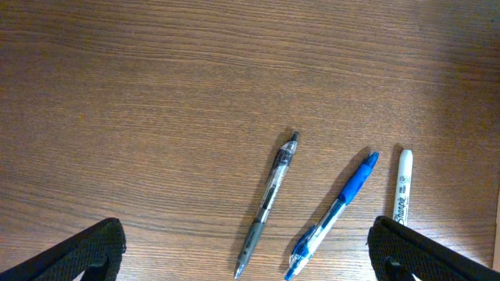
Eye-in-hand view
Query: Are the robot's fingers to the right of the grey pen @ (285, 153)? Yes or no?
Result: No
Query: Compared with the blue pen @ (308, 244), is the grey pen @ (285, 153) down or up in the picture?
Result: Up
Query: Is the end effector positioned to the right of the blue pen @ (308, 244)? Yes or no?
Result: No
